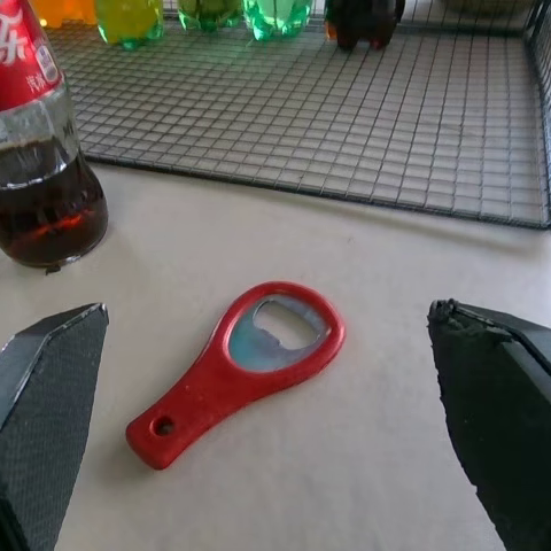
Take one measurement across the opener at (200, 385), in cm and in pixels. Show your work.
Actual size ≈ 9.2 cm
Opposite edges: (126, 435), (327, 302)
Size in pixels = sqrt((327 - 126)^2 + (435 - 302)^2) = 241 px
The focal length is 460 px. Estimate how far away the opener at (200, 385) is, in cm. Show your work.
Depth = focal length * actual size / size in pixels = 460 * 9.2 / 241 = 17.6 cm
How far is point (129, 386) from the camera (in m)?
0.17
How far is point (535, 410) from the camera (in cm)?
6.5
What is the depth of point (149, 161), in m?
0.28
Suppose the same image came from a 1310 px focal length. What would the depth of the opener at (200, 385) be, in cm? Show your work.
Depth = focal length * actual size / size in pixels = 1310 * 9.2 / 241 = 50.0 cm
